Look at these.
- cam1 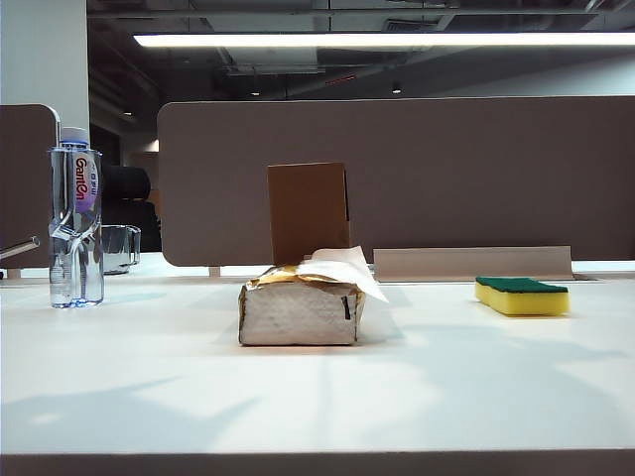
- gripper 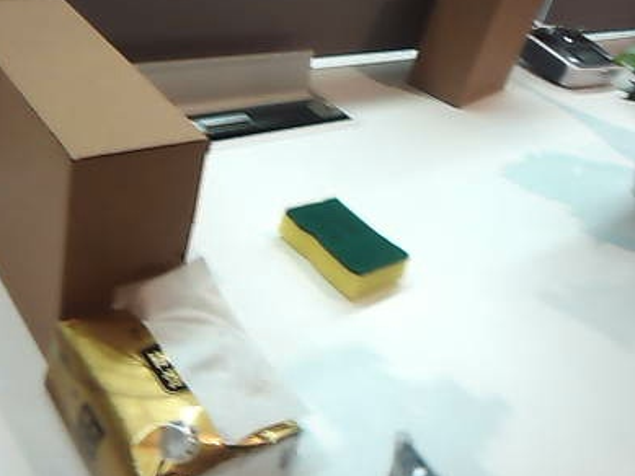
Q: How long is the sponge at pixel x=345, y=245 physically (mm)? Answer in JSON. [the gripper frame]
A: {"value_mm": 118}
